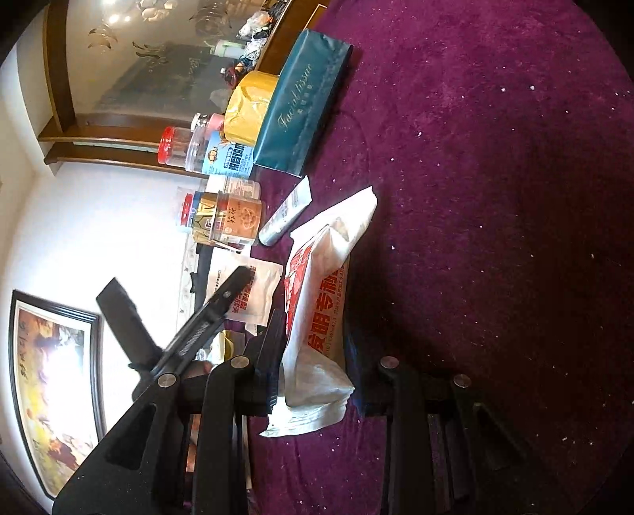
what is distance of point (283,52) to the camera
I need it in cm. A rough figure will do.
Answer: It's roughly 75 centimeters from the lens.
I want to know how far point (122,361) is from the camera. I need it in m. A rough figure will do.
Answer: I'd estimate 1.12 meters.
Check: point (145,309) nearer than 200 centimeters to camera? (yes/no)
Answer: Yes.
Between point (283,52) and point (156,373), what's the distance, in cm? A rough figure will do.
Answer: Roughly 113 centimeters in a straight line.
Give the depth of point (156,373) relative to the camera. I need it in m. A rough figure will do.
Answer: 0.15 meters.
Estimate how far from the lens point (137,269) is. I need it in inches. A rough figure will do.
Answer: Roughly 54 inches.
